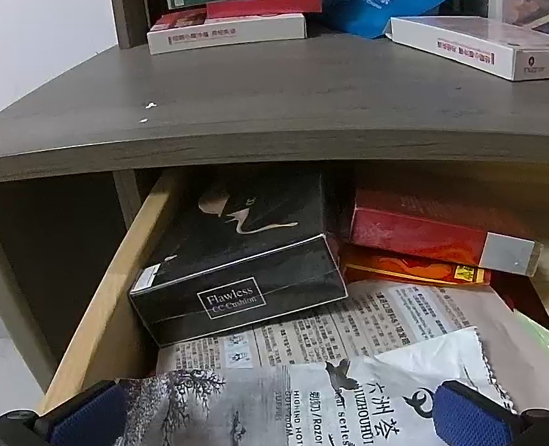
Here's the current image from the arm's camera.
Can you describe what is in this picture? An open wooden drawer under a grey wooden top holds a black box, red and orange packages and printed paper, with more boxes resting on the top and two dark blue gripper tips at the bottom edge.
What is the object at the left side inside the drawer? It is a black box labelled "Flawless CC Cushion".
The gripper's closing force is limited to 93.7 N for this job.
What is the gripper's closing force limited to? The closing force is limited to 93.7 N.
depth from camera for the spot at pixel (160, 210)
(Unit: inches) ~10.1 in
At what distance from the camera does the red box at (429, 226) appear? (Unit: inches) ~9.1 in
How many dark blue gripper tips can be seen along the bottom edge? Two
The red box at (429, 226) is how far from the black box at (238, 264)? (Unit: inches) ~3.9 in
